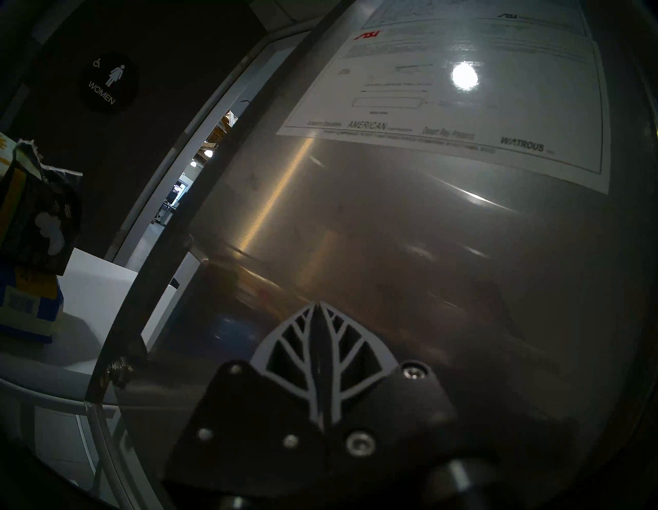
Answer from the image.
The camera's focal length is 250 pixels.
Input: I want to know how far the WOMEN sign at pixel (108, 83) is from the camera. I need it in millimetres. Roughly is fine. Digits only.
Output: 929
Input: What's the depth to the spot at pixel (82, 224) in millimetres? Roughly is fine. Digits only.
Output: 1068
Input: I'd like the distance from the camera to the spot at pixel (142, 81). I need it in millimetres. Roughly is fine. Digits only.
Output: 1045
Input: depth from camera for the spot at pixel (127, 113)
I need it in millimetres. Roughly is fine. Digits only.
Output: 1058
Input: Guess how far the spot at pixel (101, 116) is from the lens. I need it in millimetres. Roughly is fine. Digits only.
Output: 969
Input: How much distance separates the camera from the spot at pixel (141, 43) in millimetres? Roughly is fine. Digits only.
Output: 955
